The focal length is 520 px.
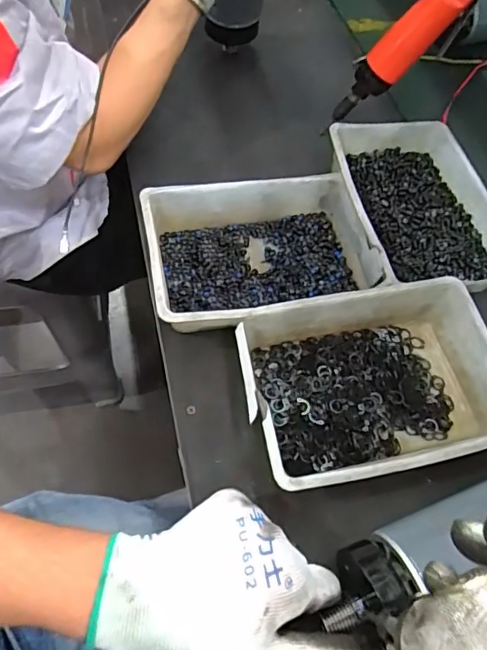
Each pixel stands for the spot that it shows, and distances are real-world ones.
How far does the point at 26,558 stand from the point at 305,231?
1.214ft

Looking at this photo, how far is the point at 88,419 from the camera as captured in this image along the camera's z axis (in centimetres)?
119.0

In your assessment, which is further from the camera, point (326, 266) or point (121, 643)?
point (326, 266)

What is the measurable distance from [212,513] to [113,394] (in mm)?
916

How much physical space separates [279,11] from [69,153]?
0.48 meters

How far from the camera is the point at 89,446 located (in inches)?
46.63

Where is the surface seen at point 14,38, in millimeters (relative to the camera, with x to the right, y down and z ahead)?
(-184, -230, 400)

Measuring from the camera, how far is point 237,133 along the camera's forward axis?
25.01 inches

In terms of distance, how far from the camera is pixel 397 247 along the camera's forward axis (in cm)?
52.8

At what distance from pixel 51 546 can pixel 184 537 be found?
82 mm

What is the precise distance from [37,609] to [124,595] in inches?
2.05

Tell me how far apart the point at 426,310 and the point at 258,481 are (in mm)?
222

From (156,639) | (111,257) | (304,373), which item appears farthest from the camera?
(111,257)

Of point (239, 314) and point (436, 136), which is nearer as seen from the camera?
point (239, 314)

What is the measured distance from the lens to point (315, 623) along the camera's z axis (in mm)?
335

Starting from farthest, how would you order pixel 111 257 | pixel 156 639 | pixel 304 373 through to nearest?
pixel 111 257 → pixel 304 373 → pixel 156 639

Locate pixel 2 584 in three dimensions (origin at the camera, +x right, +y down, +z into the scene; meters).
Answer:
(-0.142, 0.151, 0.313)

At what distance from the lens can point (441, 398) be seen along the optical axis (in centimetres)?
45.9

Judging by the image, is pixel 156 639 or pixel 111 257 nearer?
pixel 156 639

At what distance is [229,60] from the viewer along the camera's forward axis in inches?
26.45

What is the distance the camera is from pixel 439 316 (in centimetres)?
48.7

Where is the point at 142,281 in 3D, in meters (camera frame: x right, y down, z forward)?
(-0.257, -0.111, 1.313)

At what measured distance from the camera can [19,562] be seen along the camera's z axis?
0.32 meters
